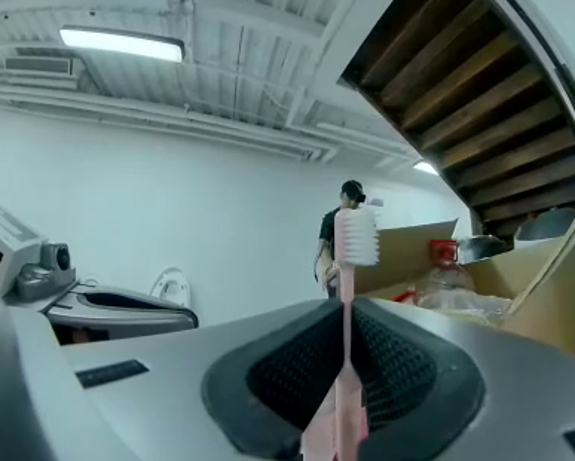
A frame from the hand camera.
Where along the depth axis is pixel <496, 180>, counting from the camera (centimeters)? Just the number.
149.2
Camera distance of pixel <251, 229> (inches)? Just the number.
105.7
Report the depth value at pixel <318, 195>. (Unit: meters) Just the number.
2.937
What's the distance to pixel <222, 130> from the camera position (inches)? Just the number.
94.3
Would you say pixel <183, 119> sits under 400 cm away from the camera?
yep
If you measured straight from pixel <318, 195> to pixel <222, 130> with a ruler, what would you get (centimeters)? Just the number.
143.6
